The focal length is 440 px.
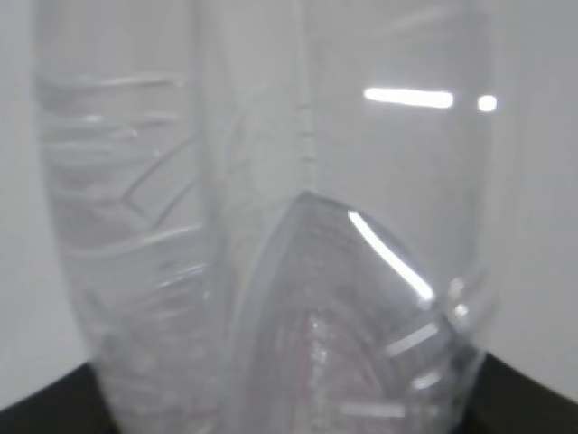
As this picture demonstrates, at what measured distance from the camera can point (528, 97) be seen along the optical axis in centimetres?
30.7

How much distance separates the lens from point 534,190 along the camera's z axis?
299 mm

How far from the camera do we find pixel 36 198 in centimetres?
33.6

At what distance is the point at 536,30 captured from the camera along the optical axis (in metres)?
0.31

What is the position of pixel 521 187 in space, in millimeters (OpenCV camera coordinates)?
(157, -9, 304)

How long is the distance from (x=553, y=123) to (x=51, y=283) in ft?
1.26

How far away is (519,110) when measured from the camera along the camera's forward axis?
0.31 meters

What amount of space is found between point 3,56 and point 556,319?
0.41m

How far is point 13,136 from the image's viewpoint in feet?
1.03

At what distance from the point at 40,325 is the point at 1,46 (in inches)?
7.97

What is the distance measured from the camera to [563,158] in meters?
0.29

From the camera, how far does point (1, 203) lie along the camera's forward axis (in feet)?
0.99

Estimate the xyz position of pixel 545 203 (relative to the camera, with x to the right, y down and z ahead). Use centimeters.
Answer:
(16.9, 0.2, 29.6)

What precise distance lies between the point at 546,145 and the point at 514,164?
2.3 cm

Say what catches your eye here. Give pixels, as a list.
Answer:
- clear ribbed bottle (271, 208)
